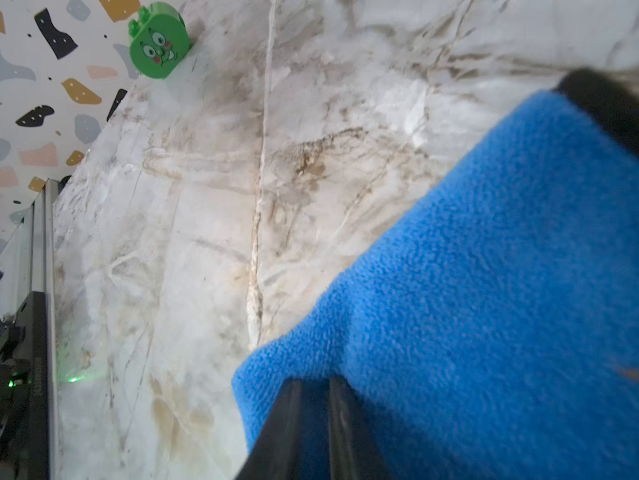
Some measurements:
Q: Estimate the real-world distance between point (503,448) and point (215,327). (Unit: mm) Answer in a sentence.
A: Measured in 3D, the distance from point (503,448) to point (215,327) is 127mm.
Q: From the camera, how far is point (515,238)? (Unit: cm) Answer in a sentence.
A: Measured from the camera, point (515,238) is 8.0cm away.
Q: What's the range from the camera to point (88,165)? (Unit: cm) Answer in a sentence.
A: Point (88,165) appears at a camera distance of 32.6cm.
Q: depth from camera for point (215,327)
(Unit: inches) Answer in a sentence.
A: The distance from the camera to point (215,327) is 5.6in.
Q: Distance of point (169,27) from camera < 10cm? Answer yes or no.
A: no
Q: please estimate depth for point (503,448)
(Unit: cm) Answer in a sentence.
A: The estimated depth of point (503,448) from the camera is 7.0cm.
